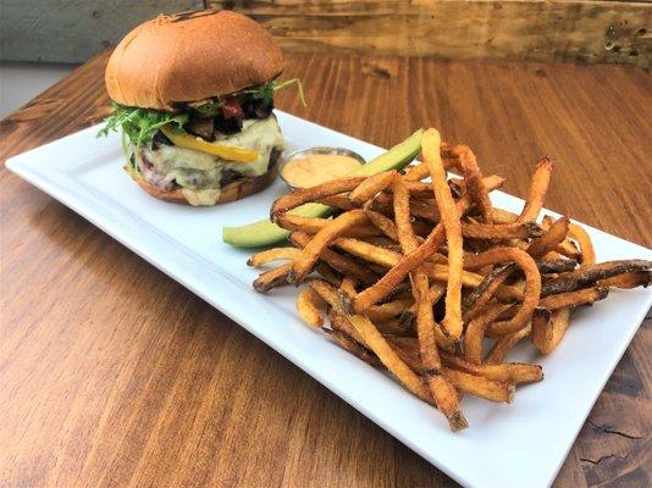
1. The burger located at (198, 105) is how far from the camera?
54.8 cm
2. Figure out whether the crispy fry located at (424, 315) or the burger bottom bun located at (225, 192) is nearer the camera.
the crispy fry
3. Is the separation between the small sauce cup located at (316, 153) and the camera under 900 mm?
yes
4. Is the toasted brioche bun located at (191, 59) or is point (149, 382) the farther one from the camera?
the toasted brioche bun located at (191, 59)
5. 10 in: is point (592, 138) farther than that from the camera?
yes
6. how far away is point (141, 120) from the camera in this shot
55.7 cm
